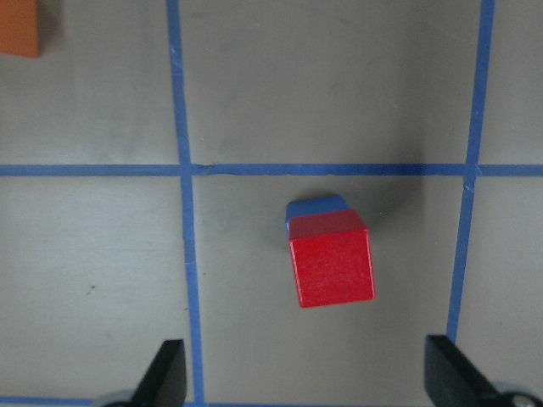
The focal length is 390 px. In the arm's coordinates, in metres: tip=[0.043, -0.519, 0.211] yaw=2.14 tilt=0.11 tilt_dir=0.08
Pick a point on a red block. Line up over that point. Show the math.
Red block: pixel (331, 254)
Going straight down, the gripper lands at: (299, 269)
Error right in the image ≈ 0.019 m
Error up in the image ≈ 0.009 m
Image right, in the arm's axes = (cos(yaw), sin(yaw)) = (cos(2.14), sin(2.14)) = (-0.539, 0.842)
Image up, in the arm's axes = (-sin(yaw), cos(yaw)) = (-0.842, -0.539)
Move = error right × image right + error up × image up = 0.019 × (-0.539, 0.842) + 0.009 × (-0.842, -0.539) = (-0.018, 0.011) m
Goal = tip + move = (0.043, -0.519) + (-0.018, 0.011) = (0.025, -0.508) m
Length of the move = √((-0.018)² + 0.011²) = 0.021 m
Lined up to begin with (within 0.02 m)? 0.021 ≥ 0.02, so no
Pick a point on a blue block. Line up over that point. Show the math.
Blue block: pixel (333, 203)
Going straight down, the gripper lands at: (299, 269)
Error right in the image ≈ 0.026 m
Error up in the image ≈ 0.028 m
Image right, in the arm's axes = (cos(yaw), sin(yaw)) = (cos(2.14), sin(2.14)) = (-0.539, 0.842)
Image up, in the arm's axes = (-sin(yaw), cos(yaw)) = (-0.842, -0.539)
Move = error right × image right + error up × image up = 0.026 × (-0.539, 0.842) + 0.028 × (-0.842, -0.539) = (-0.038, 0.007) m
Goal = tip + move = (0.043, -0.519) + (-0.038, 0.007) = (0.005, -0.512) m
Length of the move = √((-0.038)² + 0.007²) = 0.039 m
Lined up to begin with (within 0.02 m)? 0.039 ≥ 0.02, so no
